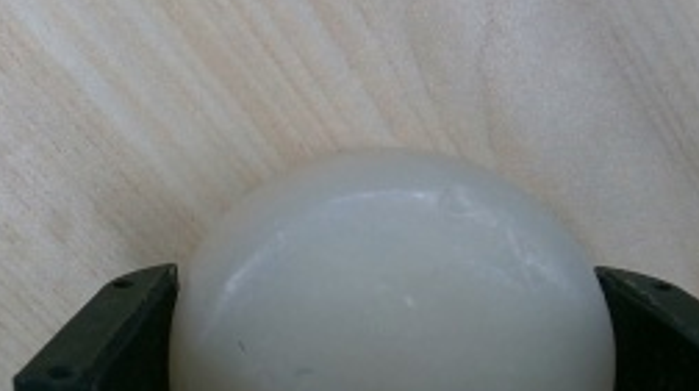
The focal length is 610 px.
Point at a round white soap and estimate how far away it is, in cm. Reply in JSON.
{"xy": [392, 356], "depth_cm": 7.4}
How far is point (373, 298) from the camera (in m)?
0.074
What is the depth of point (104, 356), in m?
0.068
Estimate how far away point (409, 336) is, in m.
0.074
